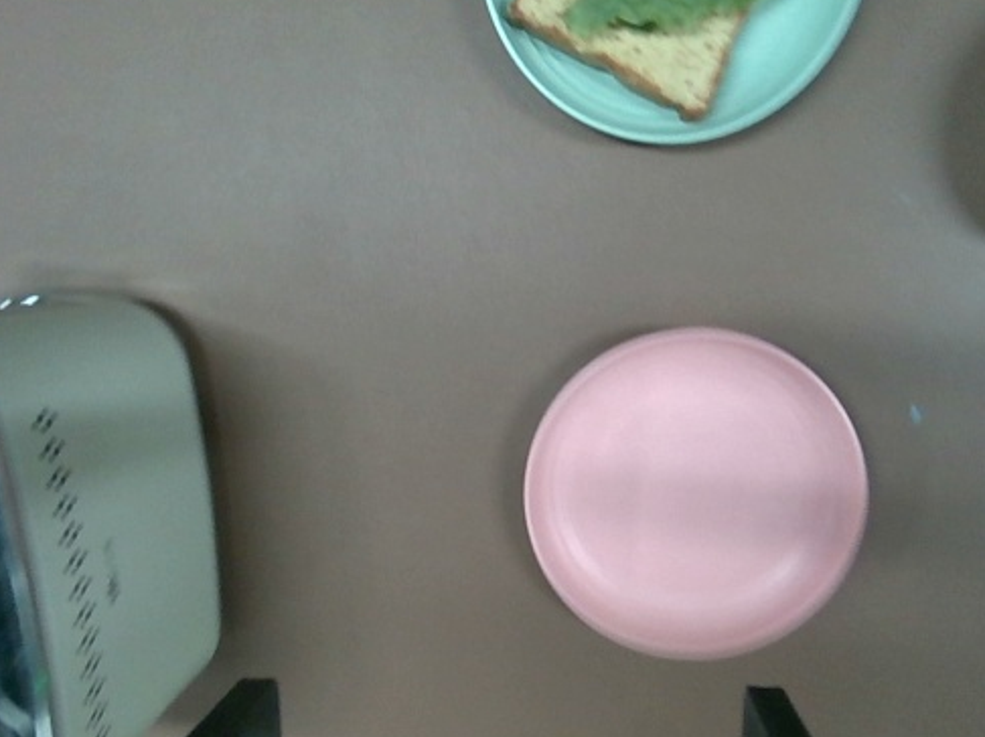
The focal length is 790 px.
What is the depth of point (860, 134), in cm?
43.4
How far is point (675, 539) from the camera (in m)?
0.490
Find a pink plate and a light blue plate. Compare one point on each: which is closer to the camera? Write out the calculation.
Pink plate: at (698, 474), depth ≈ 48.1 cm
Light blue plate: at (791, 37), depth ≈ 41.5 cm
Compare the depths: 41.5 < 48.1
Closer to the camera: light blue plate
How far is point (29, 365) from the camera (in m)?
0.344
